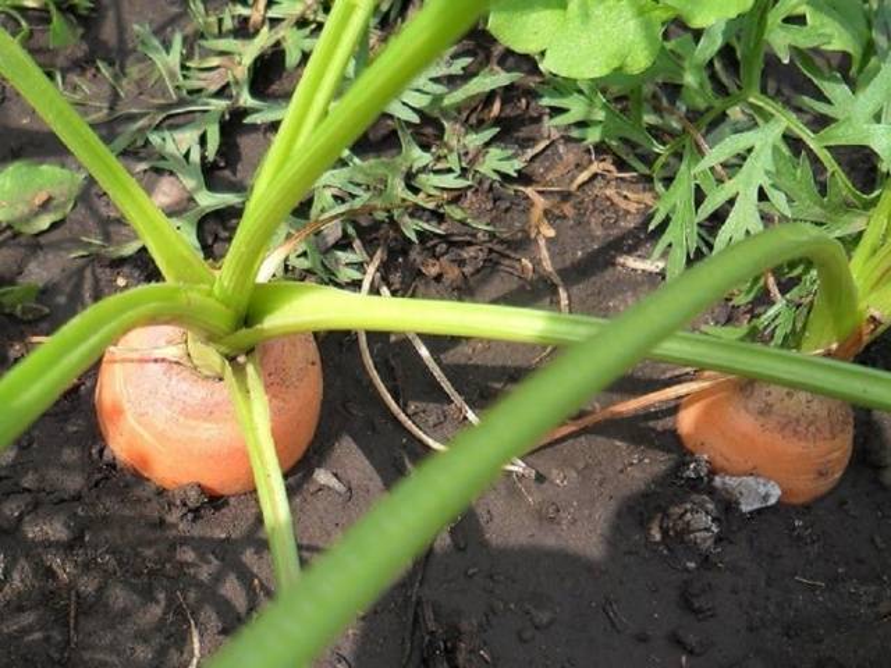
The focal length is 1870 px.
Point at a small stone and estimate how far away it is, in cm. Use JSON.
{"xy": [748, 491], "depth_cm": 41.0}
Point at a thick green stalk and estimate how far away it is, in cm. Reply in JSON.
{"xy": [265, 466], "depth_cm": 35.5}
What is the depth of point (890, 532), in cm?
41.7
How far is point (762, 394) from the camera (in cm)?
40.1
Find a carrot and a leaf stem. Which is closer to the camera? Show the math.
Carrot: pixel (199, 409), depth ≈ 37.8 cm
Leaf stem: pixel (539, 327), depth ≈ 33.3 cm
Comparison: 33.3 < 37.8
Closer to the camera: leaf stem
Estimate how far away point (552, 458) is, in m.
0.417
